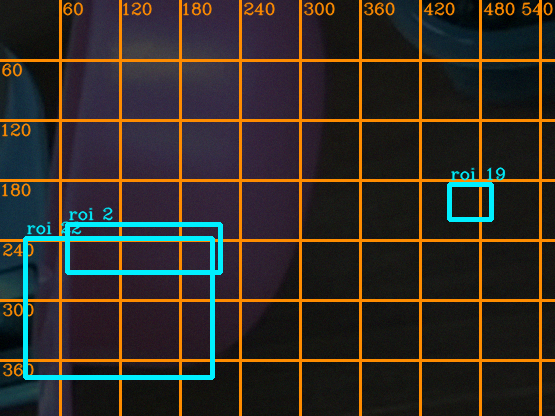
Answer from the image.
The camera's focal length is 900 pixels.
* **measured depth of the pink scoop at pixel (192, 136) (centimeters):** 10.3
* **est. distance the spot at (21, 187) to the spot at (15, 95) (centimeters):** 5.1
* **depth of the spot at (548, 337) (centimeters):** 37.6
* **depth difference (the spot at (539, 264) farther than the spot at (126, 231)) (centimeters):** 28.6
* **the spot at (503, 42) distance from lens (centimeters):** 34.8
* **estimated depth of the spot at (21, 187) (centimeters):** 42.8
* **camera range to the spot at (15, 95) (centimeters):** 44.4
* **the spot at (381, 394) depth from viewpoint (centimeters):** 37.9
